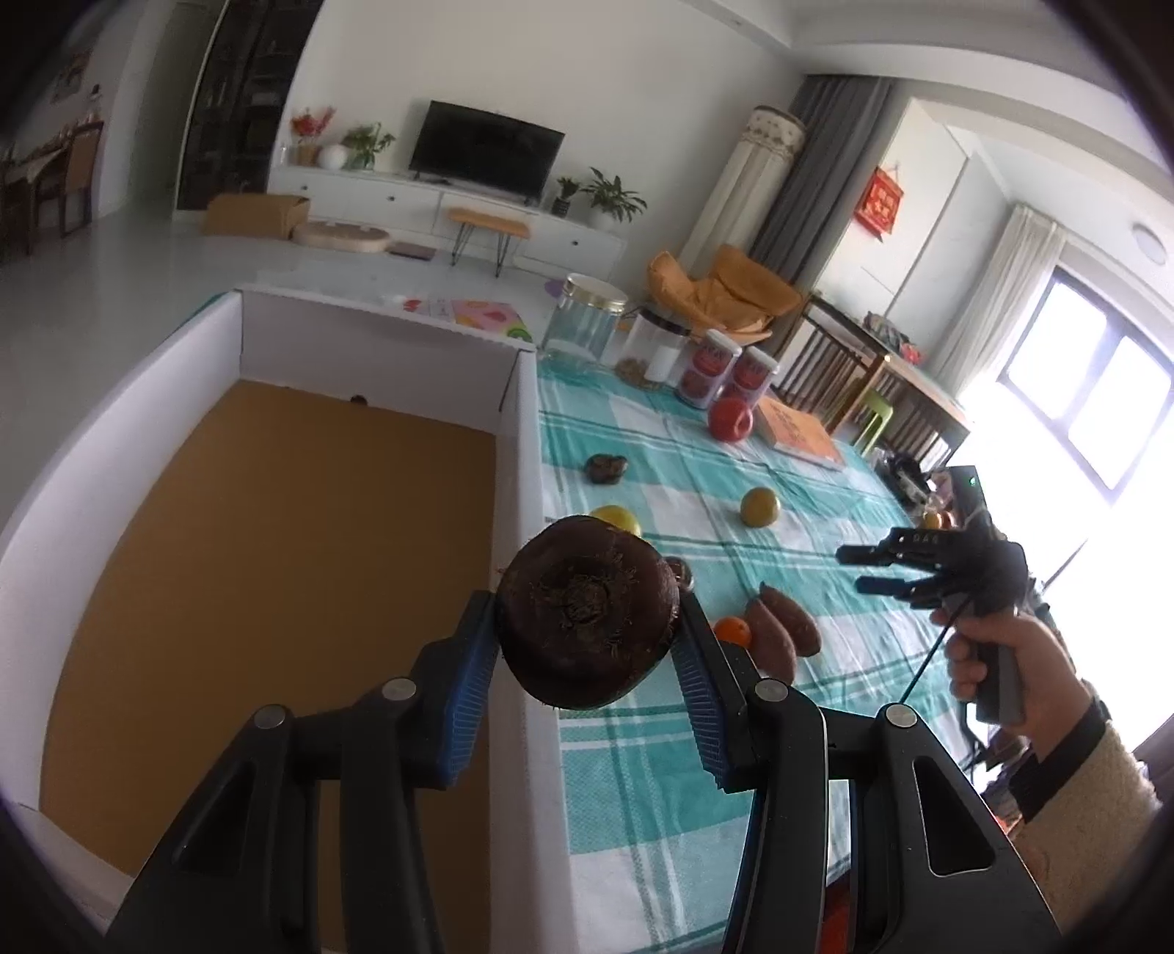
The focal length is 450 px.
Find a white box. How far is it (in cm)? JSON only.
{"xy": [522, 455], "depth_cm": 29.1}
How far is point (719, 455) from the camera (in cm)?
63.2
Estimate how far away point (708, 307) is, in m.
2.207
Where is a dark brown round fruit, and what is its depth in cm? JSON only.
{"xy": [587, 609], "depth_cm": 10.6}
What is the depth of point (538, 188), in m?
2.446
